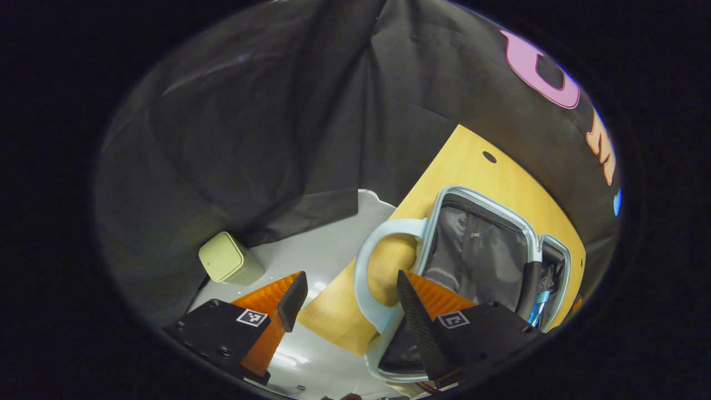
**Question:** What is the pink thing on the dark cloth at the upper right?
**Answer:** It looks like a large pink letter with a pale outline.

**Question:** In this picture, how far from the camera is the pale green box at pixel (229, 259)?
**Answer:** 0.545 m

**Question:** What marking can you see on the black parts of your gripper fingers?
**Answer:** Black-and-white square tags

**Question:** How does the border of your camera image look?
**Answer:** The border is completely black, with the scene visible only inside a rounded area.

